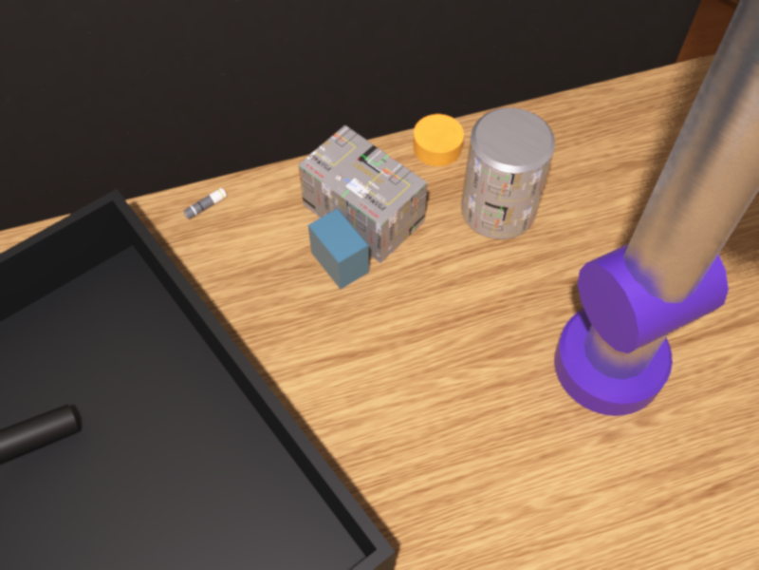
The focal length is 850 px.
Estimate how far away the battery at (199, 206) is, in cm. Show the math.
Actual size ≈ 4.5 cm
Edge pixels: (185, 215), (224, 191)
Apparent size = √((224 − 185)² + (215 − 191)²) = 46 px
Depth = focal length × actual size / apparent size = 850 × 4.5 / 46 = 83.2 cm
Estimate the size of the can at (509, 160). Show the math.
Actual size ≈ 12.5 cm
Edge pixels: (496, 238), (518, 108)
Apparent size = √((518 − 496)² + (238 − 108)²) = 132 px
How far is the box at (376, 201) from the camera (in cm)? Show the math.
Actual size ≈ 12.0 cm
Edge pixels: (312, 153), (414, 230)
Apparent size = √((414 − 312)² + (230 − 153)²) = 128 px
Depth = focal length × actual size / apparent size = 850 × 12.0 / 128 = 79.7 cm
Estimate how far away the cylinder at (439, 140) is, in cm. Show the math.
Actual size ≈ 4.9 cm
Edge pixels: (414, 140), (462, 140)
Apparent size = 462 − 414 = 48 px
Depth = focal length × actual size / apparent size = 850 × 4.9 / 48 = 86.8 cm
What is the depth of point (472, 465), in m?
0.707
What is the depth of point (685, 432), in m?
0.722
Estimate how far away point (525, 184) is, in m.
0.746
